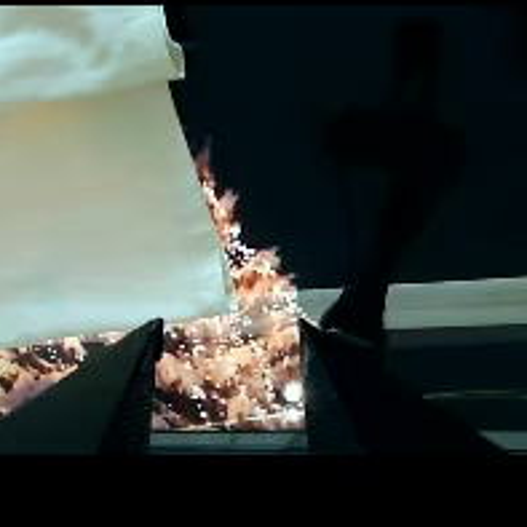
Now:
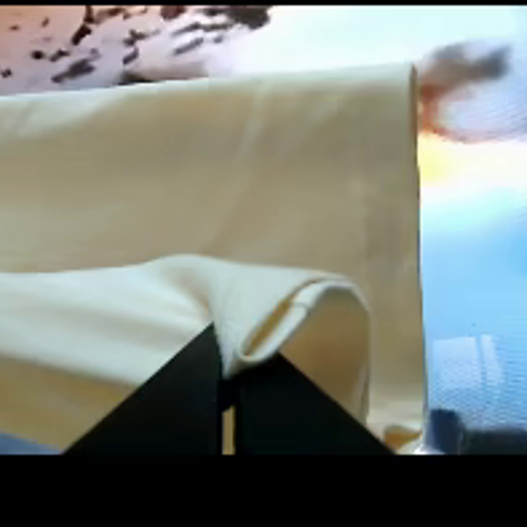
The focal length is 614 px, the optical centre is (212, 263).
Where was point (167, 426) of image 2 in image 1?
on the gripper
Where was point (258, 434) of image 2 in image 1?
on the gripper
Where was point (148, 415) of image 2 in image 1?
on the gripper
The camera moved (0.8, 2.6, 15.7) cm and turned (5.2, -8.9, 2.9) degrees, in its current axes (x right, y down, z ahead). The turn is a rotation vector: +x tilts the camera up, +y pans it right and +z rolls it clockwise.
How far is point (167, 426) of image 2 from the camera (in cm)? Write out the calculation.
In image 1: it moves with the camera, so can't triangulate
Estimated depth ≈ 10.5 cm
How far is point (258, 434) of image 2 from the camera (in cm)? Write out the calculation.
In image 1: it moves with the camera, so can't triangulate
Estimated depth ≈ 10.2 cm
